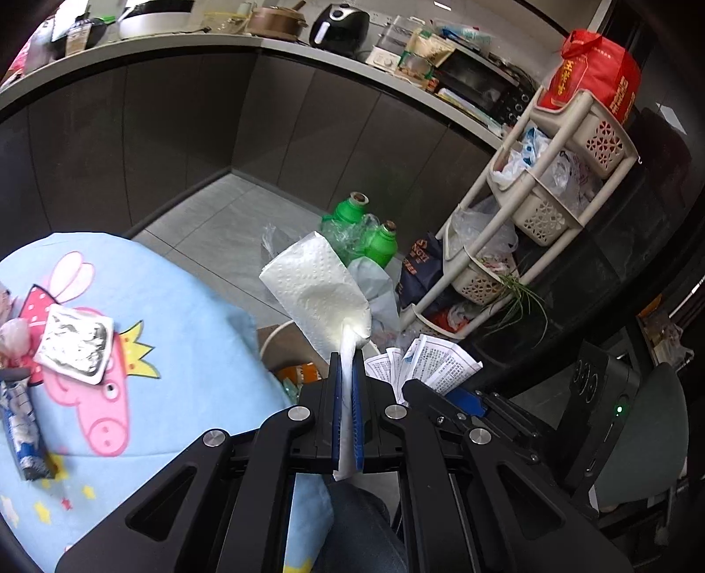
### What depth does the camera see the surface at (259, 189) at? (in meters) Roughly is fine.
1.33 meters.

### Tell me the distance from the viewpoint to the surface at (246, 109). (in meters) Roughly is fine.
1.04 meters.

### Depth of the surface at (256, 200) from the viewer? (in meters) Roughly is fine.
1.27 meters.

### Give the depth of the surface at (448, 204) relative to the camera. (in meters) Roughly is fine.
1.09 meters.

